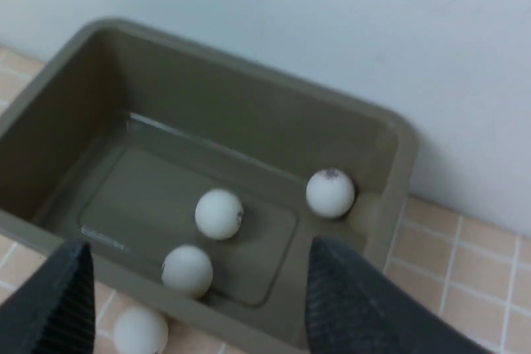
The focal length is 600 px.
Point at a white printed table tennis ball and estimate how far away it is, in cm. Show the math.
Location: (187, 265)
Opposite edges: (165, 259), (211, 280)
Span in the image = sqrt((211 - 165)**2 + (280 - 259)**2) = 51 px
Real span ~ 3.9 cm
Depth = focal length * real span / span in the image = 600 * 3.9 / 51 = 45.9 cm
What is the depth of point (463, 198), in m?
0.524
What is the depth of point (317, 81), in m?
0.506
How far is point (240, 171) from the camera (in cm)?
55.6
